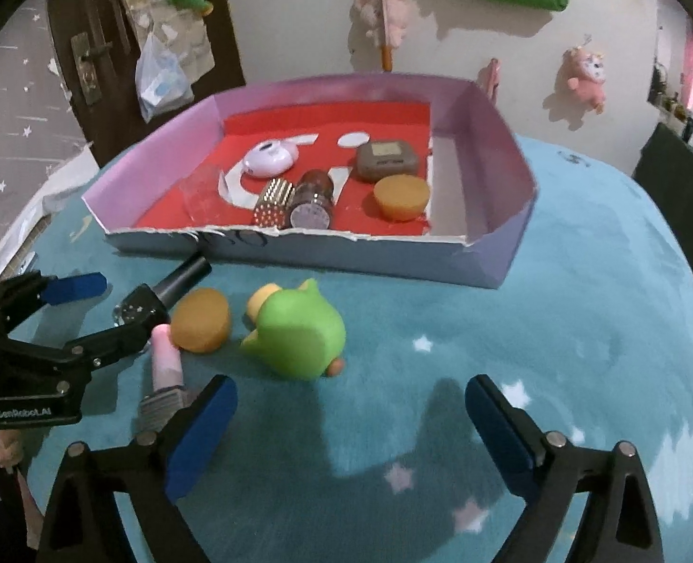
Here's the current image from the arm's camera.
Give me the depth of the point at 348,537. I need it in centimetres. Roughly 8.2 cm.
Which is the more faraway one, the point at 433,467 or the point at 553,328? The point at 553,328.
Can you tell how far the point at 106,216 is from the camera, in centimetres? Roughly 19.2 cm.
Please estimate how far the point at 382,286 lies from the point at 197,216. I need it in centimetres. Roughly 16.4 cm.
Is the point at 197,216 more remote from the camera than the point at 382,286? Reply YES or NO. YES.
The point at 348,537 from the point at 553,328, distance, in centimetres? Roughly 14.2 cm.
